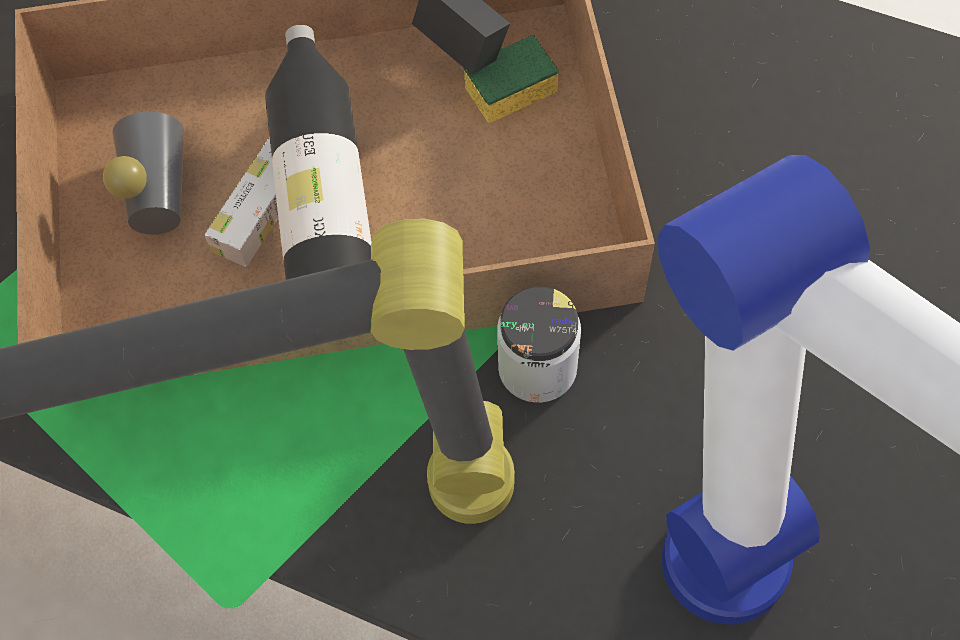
[request] Taking 2 feet as the threshold, is the ball at pixel <124, 177> beyond it from the camera? Answer yes or no.
[reply] Yes.
[request] Camera distance of the sponge at pixel <513, 79>, in feet? Leave out the unit.
[reply] 4.6
[request] How far does the bottle at pixel <315, 162> lie from the point of view of this shot, in feet? Leave out the unit.
[reply] 4.2
